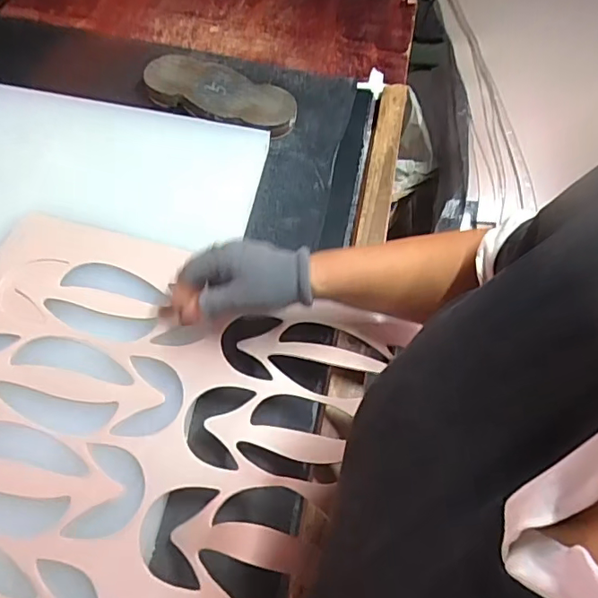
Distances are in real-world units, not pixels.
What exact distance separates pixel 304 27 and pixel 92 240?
536mm

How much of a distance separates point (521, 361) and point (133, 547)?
311 millimetres

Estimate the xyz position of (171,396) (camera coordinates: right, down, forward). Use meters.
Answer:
(-0.111, 0.085, 0.449)

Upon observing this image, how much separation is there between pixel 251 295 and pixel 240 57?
0.489 metres

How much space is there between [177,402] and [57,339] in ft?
0.421

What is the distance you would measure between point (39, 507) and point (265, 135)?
0.473 meters

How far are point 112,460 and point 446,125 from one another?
1219 millimetres

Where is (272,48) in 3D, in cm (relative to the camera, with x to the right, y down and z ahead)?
(-4.1, -38.0, 79.7)

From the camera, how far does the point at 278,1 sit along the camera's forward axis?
0.857 meters

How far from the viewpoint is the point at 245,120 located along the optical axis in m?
0.663

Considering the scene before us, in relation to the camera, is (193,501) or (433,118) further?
(433,118)

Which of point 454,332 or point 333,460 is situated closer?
point 454,332

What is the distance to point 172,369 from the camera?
459 millimetres

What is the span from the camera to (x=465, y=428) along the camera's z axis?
0.231 metres

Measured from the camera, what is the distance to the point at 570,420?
19.4cm

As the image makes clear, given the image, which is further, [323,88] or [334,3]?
[334,3]

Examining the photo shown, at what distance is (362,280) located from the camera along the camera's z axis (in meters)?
0.437

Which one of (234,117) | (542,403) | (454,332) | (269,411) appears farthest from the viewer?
(234,117)

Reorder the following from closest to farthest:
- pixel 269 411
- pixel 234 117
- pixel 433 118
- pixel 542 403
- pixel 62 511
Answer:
pixel 542 403
pixel 62 511
pixel 269 411
pixel 234 117
pixel 433 118

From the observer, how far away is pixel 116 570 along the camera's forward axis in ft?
1.219

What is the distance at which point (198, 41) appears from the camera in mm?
793

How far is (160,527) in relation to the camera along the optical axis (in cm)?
41.4

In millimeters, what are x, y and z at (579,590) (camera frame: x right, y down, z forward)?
(83, 86, 156)
